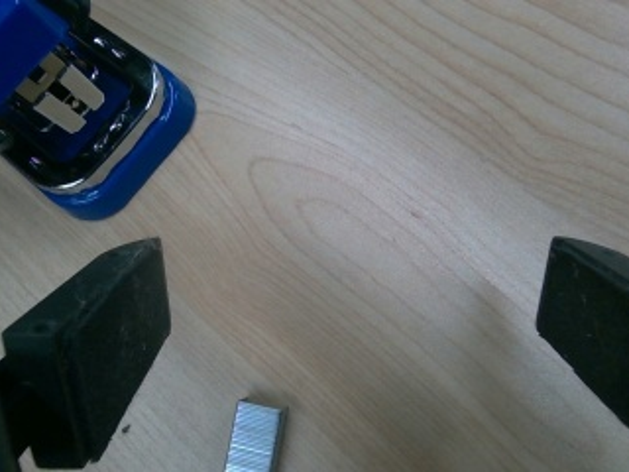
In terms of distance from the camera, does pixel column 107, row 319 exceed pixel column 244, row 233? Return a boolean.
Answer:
False
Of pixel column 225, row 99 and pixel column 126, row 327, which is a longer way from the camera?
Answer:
pixel column 225, row 99
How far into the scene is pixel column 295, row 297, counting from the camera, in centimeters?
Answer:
12.7
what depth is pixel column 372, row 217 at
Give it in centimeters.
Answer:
13.0
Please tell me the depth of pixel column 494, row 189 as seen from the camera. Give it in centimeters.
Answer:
12.8
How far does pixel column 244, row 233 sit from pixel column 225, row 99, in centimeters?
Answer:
4.9
